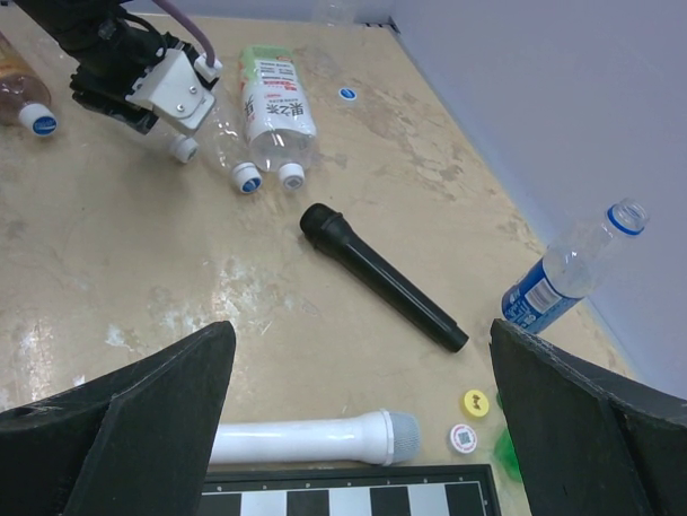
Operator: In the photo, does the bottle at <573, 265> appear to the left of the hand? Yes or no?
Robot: no
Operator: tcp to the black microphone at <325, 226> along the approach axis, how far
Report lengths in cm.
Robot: around 27.9 centimeters
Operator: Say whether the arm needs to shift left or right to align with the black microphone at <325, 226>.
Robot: left
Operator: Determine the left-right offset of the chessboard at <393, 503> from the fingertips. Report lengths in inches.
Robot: 1.0 inches to the right
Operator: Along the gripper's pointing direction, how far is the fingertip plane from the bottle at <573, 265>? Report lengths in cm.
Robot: around 17.6 centimeters
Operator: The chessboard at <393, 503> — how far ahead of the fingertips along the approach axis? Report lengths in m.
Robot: around 0.012 meters
